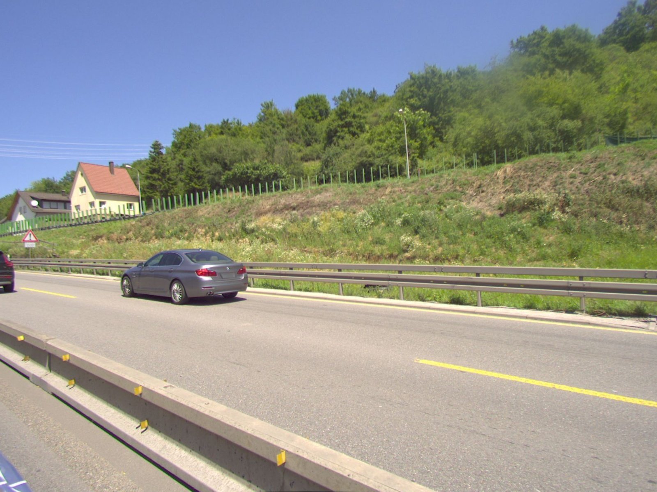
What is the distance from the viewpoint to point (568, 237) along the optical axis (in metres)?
17.3

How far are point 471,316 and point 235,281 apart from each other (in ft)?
16.9

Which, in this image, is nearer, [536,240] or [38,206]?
[536,240]

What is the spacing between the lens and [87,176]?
64.2m

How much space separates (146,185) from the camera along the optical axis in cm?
6573

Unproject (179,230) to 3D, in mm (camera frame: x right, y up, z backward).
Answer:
(-11838, 1217, -31986)

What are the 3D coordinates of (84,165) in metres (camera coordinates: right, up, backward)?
(-40.08, 12.82, -65.32)

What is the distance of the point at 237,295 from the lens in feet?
31.0

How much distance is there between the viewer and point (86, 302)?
38.2 feet

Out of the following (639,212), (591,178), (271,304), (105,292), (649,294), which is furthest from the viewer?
(591,178)

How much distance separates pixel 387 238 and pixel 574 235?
8106mm

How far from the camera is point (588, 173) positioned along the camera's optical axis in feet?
67.2

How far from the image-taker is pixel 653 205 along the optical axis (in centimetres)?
1731

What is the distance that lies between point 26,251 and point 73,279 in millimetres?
20845

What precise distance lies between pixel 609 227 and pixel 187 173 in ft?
188

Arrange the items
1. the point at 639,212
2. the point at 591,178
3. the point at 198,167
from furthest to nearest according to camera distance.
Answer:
the point at 198,167, the point at 591,178, the point at 639,212

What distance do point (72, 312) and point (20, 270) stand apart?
540 cm

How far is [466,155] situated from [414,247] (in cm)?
2236

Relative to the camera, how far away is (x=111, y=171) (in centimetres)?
6818

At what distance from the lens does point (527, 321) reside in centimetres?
766

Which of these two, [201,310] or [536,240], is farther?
[536,240]

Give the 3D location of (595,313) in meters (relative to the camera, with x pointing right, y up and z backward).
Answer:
(5.23, -1.30, -8.31)

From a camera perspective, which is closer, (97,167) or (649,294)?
(649,294)
